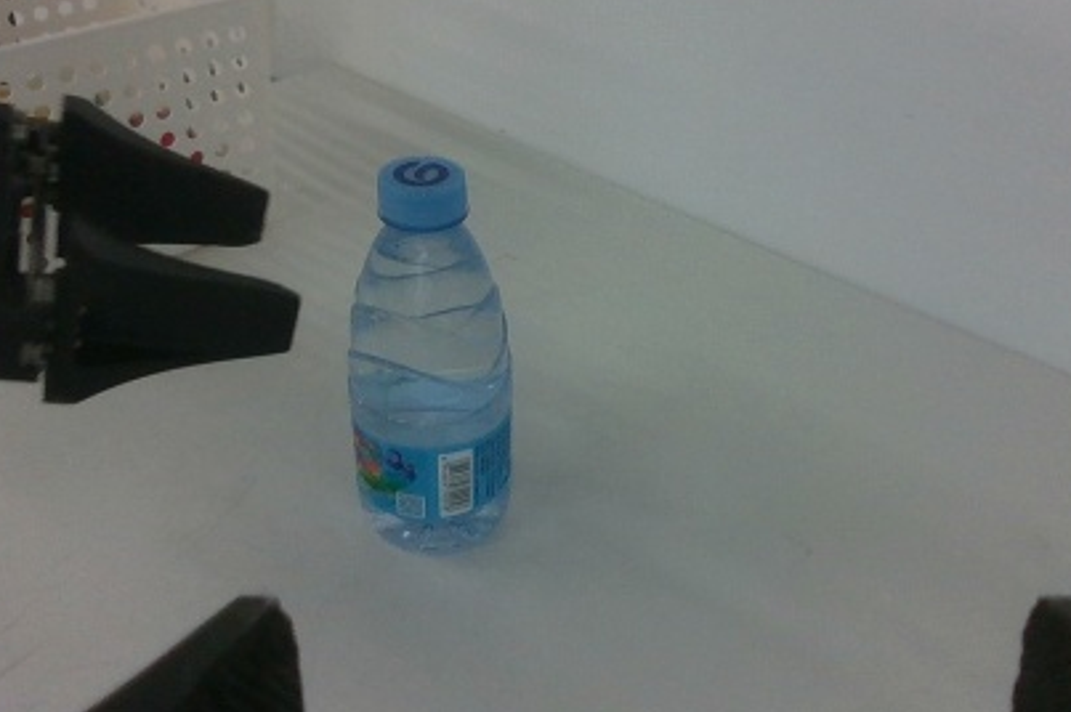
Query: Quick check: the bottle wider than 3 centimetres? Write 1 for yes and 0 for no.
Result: 1
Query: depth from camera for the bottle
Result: The camera is 44.3 centimetres from the bottle.
